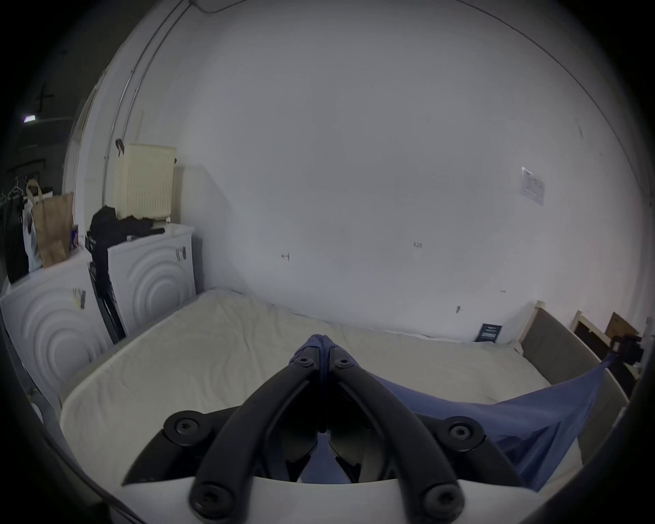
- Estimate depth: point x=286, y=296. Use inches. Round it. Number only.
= 42
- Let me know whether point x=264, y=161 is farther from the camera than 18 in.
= Yes.
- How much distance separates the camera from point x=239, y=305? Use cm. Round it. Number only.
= 92
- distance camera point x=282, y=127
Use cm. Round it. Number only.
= 84
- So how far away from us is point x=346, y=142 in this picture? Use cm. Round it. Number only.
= 80
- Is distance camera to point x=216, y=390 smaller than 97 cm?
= Yes.
